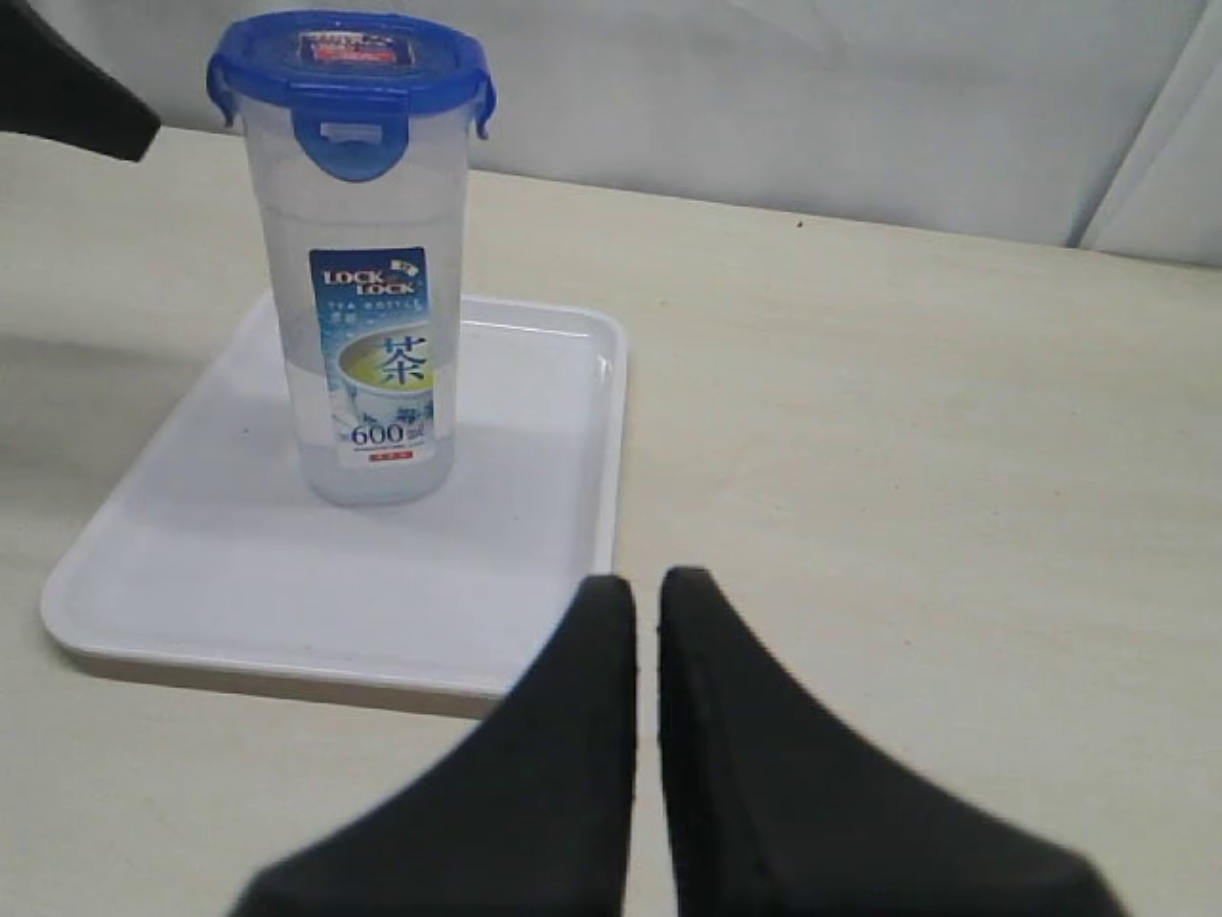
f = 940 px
In image terms, the vertical direction the container at (358, 106) must move to reach the white plastic tray at (210, 564) is down.
In camera directions, the printed label at (371, 295) must be moved to the white plastic tray at (210, 564) by 0.070 m to the left, 0.097 m down and 0.041 m forward.
